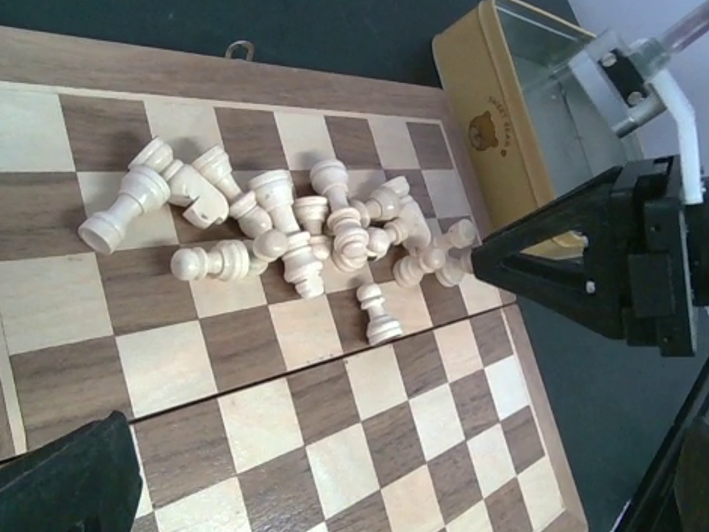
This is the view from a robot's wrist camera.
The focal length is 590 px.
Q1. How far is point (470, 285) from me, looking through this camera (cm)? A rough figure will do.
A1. 33 cm

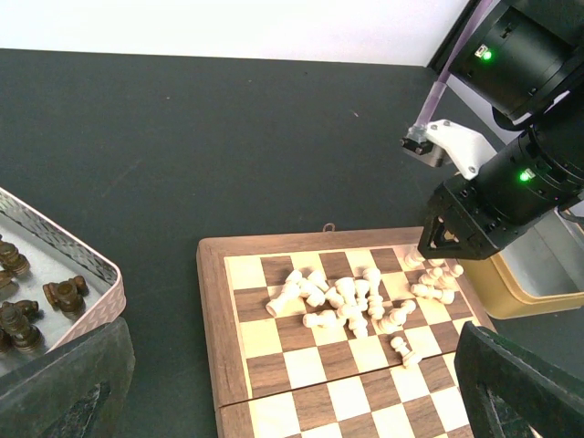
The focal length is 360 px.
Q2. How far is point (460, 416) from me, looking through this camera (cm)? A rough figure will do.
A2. 30 cm

